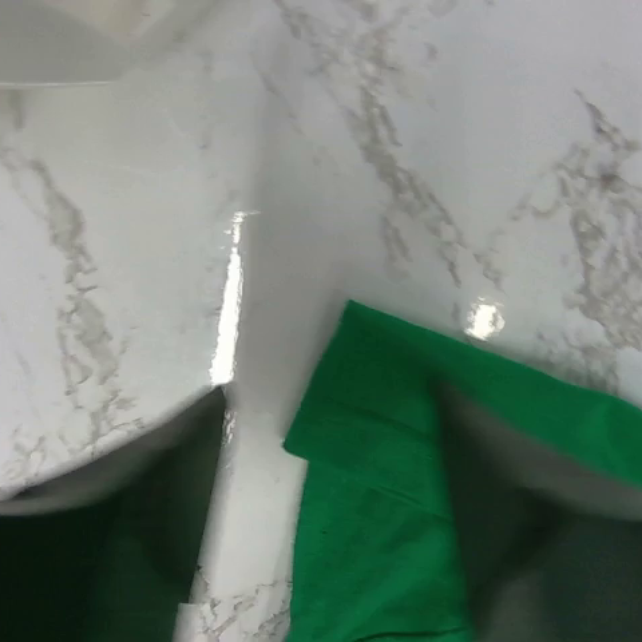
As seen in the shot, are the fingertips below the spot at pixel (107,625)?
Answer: No.
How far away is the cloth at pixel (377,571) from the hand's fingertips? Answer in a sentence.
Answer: From the fingertips, the distance to the cloth at pixel (377,571) comes to 7.1 cm.
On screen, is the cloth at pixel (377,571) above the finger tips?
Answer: No.
